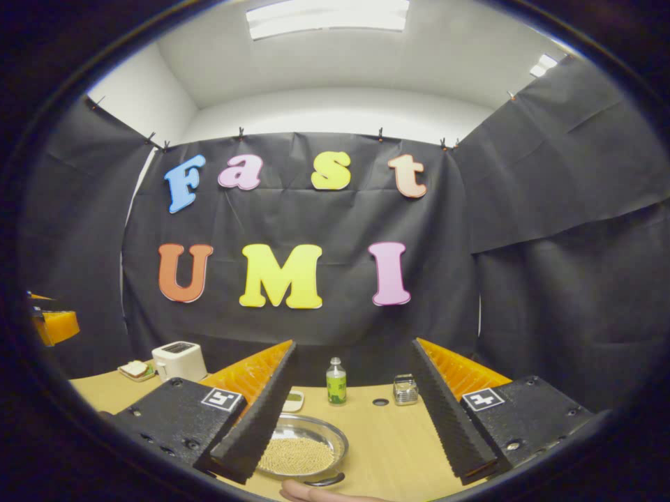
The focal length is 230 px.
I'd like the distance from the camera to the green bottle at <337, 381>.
57.2 cm
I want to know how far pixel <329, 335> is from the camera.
88.1 cm
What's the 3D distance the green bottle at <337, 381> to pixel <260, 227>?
75.8 cm
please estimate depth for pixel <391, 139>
114.8 cm
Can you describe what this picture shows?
A two-jawed gripper is over a table with a bowl of small beige pieces, a bottle and a white toaster, in front of dark curtains with colourful letters reading "Fast UMI".
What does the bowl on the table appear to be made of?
It appears to be made of shiny metal.
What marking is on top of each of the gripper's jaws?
A black-and-white square marker
